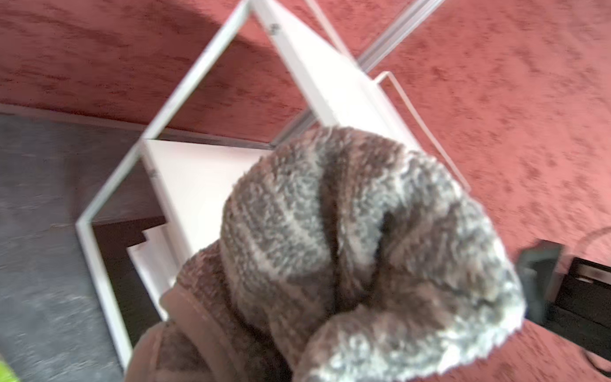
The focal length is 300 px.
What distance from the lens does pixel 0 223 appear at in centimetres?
32.5

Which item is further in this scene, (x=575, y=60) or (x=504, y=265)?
(x=575, y=60)

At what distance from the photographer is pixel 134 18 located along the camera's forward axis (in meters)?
0.40

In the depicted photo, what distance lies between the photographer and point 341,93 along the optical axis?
235 mm

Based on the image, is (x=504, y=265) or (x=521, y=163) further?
(x=521, y=163)

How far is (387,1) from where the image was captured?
0.62 m

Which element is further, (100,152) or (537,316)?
(100,152)

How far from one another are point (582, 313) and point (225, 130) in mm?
683

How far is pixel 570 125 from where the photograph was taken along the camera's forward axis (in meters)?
0.55

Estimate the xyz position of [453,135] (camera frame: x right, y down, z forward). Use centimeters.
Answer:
(33.8, -11.8, 66.1)

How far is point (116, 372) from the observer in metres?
0.33

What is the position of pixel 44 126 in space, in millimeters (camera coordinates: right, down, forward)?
(-351, -82, 410)

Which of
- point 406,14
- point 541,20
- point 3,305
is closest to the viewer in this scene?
point 3,305

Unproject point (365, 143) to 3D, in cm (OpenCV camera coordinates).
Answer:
(1.3, -1.0, 6.4)

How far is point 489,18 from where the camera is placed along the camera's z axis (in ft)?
2.01

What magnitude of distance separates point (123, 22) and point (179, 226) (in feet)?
0.97

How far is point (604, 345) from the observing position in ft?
0.72

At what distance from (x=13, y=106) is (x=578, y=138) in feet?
3.04

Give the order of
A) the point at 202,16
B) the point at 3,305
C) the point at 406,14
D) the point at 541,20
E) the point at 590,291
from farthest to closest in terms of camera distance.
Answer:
1. the point at 406,14
2. the point at 541,20
3. the point at 202,16
4. the point at 3,305
5. the point at 590,291

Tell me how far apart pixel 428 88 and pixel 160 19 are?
562 mm

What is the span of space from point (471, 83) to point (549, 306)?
1.721 feet

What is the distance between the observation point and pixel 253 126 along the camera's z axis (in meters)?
0.77

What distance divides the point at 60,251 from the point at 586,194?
839mm
